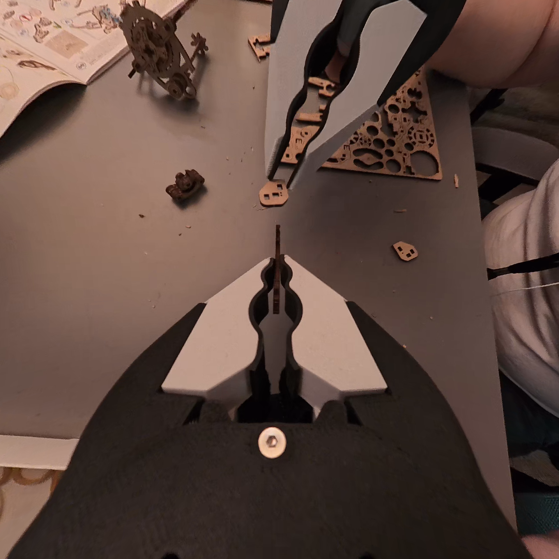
- Is the surface at column 547, row 384 nearer to the point the photo was taken from than the surface at column 519, row 106? Answer yes or no.
- yes
- Distance from camera to the surface at column 404, row 115 minus distance to the surface at column 482, row 453: what is it?
- roughly 7.7 centimetres
- Work out how far the surface at column 346, row 297 is from the camera's viewpoint.
- roughly 19.9 centimetres
